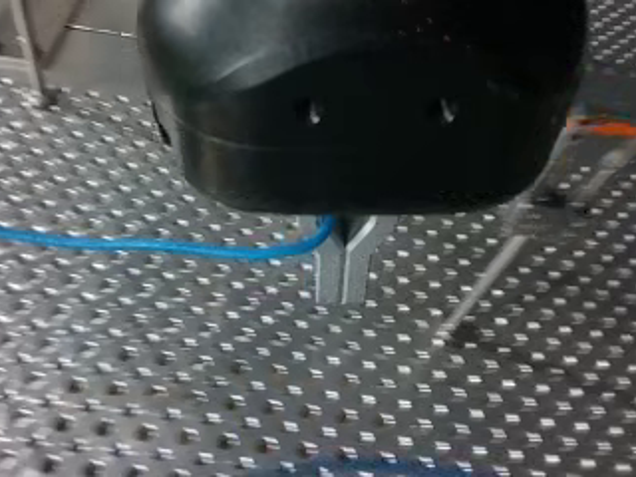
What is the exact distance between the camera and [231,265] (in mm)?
362

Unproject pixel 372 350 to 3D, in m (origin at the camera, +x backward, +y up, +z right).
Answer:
(-0.344, -0.064, 0.031)

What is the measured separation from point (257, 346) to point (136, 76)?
231 mm

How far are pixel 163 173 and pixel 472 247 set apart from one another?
208 millimetres

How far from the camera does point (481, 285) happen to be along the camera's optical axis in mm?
317

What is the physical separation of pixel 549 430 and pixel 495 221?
142 mm

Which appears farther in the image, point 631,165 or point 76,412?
point 631,165

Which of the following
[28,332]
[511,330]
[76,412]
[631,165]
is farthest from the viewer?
[631,165]

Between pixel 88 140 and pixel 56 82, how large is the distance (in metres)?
0.061

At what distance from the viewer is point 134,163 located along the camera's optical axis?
0.395m

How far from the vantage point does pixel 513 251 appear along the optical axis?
0.292 meters

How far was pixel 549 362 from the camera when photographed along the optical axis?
36.0 centimetres

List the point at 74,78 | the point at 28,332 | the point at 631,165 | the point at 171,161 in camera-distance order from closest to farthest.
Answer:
1. the point at 28,332
2. the point at 171,161
3. the point at 74,78
4. the point at 631,165

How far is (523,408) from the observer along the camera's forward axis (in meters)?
0.340

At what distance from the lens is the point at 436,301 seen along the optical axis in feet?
1.216

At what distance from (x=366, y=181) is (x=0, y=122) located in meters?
0.383

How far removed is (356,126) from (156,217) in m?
0.314

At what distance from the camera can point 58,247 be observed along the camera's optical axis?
13.80 inches

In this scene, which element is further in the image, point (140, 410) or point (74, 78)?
point (74, 78)

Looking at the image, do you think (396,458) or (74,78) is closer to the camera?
(396,458)

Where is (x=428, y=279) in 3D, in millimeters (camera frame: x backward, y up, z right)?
(-379, -25, 69)

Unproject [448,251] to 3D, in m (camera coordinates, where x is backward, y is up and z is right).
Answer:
(-0.397, -0.008, 0.084)

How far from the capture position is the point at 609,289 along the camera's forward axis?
1.307 ft
